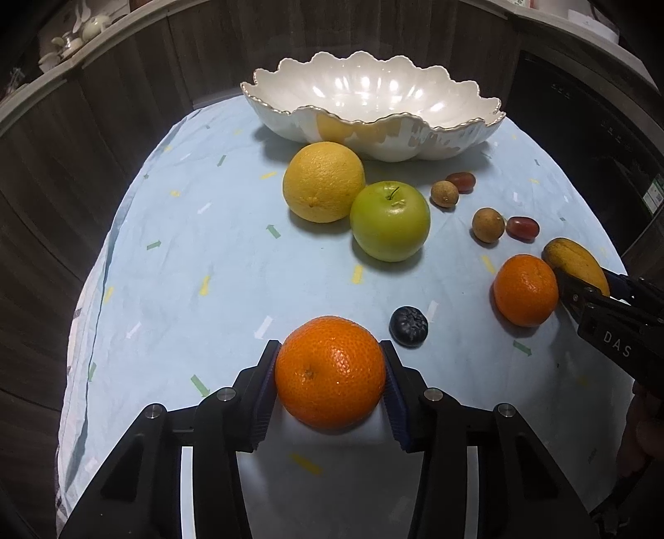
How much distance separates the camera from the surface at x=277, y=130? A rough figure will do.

0.19 m

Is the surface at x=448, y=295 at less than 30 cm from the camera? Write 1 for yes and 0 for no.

1

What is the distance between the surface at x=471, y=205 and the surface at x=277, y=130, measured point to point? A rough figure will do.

0.18 m

